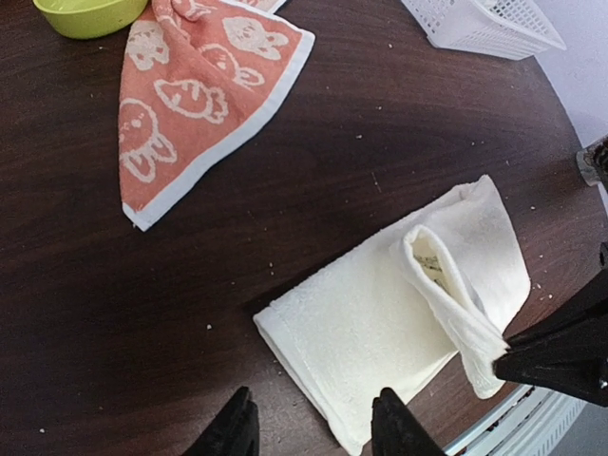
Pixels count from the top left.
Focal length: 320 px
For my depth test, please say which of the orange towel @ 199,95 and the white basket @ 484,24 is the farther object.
the white basket
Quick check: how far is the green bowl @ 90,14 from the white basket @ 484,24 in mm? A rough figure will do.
roughly 401 mm
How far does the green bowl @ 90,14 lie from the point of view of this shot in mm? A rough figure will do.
roughly 160 mm
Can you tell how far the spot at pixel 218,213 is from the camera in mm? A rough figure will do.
roughly 210 mm
